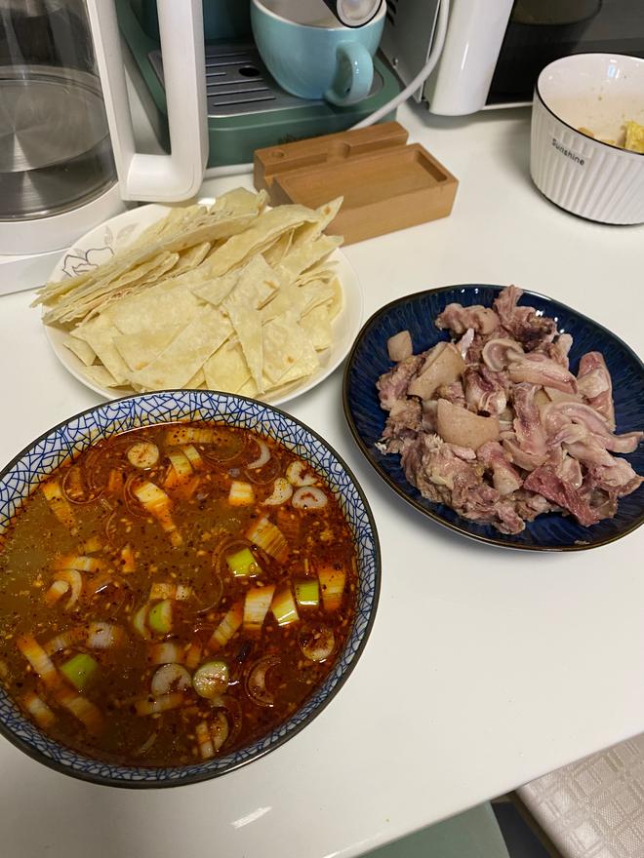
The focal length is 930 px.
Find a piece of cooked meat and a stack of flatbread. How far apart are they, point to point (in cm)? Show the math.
Piece of cooked meat: pixel (561, 493), depth ≈ 53.1 cm
Stack of flatbread: pixel (207, 299), depth ≈ 57.5 cm
Gap across the image ≈ 23.8 cm
Depth gap = 57.5 - 53.1 = 4.4 cm
Total distance = √(gap across the image² + depth gap²) = √(23.8² + 4.4²) = 24.2 cm
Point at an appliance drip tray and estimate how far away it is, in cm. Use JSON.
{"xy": [245, 81], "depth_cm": 72.6}
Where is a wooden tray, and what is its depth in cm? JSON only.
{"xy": [360, 178], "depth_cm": 71.2}
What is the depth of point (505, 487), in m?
0.531
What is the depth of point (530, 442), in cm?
54.9
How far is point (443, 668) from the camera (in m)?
0.504
